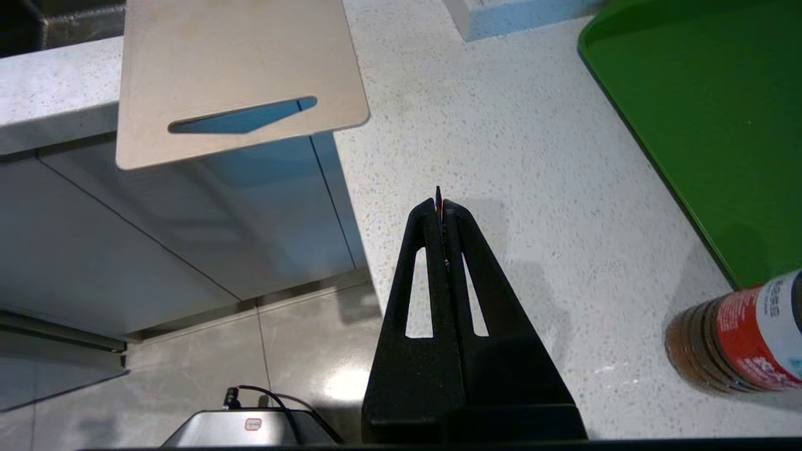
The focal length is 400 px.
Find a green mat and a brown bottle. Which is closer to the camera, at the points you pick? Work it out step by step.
Green mat: pixel (708, 119), depth ≈ 40.0 cm
Brown bottle: pixel (739, 341), depth ≈ 23.5 cm
Depths: 23.5 < 40.0
Answer: brown bottle
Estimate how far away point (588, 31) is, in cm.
44.1
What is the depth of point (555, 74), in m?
0.429
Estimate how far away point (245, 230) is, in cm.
71.3
